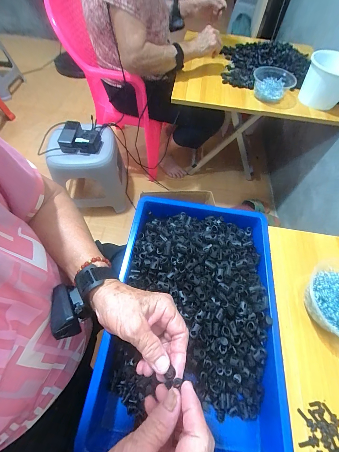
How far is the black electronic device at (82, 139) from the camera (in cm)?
83.7
